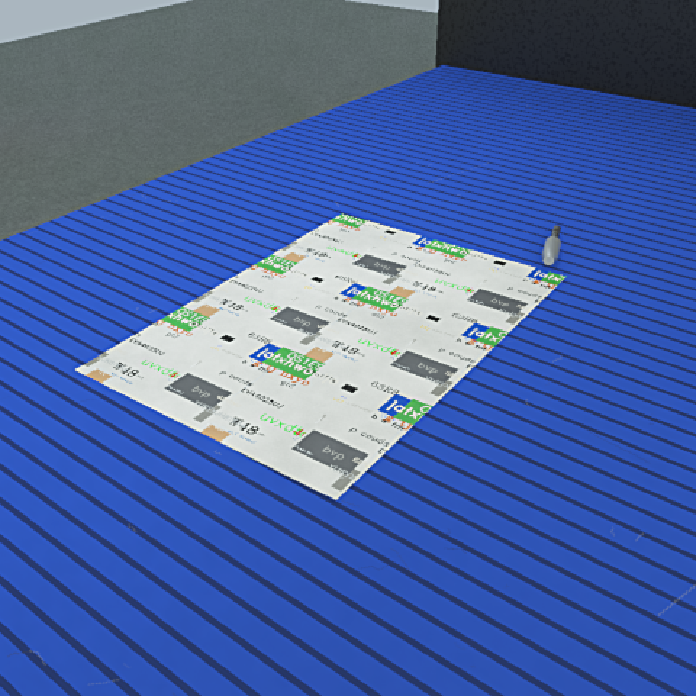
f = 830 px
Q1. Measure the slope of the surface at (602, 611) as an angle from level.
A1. 0°

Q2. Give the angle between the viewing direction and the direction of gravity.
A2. 57°

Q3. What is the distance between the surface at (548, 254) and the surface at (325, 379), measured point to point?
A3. 0.225 m

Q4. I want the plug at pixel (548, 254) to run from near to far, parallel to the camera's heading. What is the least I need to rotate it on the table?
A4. 18°

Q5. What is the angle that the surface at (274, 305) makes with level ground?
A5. 0°

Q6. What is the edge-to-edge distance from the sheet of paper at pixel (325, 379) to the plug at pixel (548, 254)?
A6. 0.006 m

